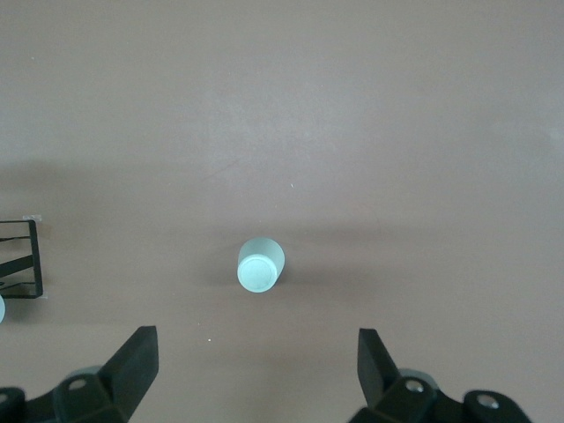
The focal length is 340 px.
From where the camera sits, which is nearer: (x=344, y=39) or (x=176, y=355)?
(x=344, y=39)

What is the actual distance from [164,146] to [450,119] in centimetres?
45.3

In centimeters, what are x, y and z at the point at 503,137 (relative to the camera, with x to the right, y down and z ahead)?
(34.5, -11.8, 53.2)

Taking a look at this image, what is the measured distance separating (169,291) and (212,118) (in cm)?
29.3

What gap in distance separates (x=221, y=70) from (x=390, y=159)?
0.976 ft

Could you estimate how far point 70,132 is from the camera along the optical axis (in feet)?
1.773

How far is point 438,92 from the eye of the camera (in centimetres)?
52.5

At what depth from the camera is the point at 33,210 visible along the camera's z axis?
557 mm

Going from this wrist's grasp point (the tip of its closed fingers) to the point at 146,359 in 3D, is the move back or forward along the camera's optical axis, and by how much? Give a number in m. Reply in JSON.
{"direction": "back", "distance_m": 0.025}

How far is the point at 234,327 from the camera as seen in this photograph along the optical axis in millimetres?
577

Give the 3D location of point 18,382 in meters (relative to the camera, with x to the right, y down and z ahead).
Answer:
(-0.467, 0.297, 0.594)

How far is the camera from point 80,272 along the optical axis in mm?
569

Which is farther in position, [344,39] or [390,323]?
[390,323]

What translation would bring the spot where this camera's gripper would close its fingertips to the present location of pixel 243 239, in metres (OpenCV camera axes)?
(-0.055, -0.017, 0.394)

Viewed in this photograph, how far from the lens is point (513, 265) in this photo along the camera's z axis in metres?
0.556

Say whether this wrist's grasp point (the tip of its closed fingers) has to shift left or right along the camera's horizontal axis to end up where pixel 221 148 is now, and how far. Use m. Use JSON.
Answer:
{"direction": "left", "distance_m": 0.088}

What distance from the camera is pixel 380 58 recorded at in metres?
0.520

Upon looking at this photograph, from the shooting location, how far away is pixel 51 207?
0.556 metres

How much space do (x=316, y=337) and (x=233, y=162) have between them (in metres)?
0.322

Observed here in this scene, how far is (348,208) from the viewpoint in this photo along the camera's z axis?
54.9cm

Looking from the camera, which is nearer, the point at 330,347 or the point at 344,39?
the point at 344,39

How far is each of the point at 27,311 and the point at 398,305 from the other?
63.1 cm

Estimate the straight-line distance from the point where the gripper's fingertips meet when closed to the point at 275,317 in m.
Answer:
0.426

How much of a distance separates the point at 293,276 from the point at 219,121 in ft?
0.907

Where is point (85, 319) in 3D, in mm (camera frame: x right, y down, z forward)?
(-341, 183, 579)
